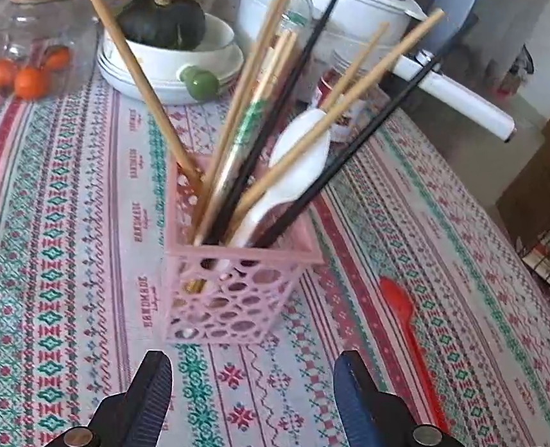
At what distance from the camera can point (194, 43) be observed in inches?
16.21

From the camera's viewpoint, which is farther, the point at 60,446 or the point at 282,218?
the point at 282,218

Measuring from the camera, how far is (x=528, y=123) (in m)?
2.362

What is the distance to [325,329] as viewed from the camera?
0.958 feet

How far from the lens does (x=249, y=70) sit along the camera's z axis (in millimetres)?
208

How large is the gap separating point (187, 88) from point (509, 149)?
1.877 m

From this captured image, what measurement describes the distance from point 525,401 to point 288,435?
24.1 centimetres

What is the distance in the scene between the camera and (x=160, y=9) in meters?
0.373

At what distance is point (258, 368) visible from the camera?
25.4 centimetres

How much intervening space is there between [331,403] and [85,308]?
7.17 inches

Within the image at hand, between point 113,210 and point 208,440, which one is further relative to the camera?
point 113,210

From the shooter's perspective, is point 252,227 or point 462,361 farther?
point 462,361

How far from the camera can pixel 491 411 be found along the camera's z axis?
0.908 feet

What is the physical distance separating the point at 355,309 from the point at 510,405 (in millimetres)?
179

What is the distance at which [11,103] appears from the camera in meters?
0.355

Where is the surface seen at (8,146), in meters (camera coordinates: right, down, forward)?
(-0.254, -0.081, 0.312)

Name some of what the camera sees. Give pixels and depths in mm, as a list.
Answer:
- pink perforated holder (241, 289): 214 mm
- red spoon (414, 341): 304 mm
- patterned tablecloth (74, 277): 257 mm
- white spoon (308, 166): 209 mm

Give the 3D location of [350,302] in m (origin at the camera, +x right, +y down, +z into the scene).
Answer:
(0.062, 0.065, 0.318)
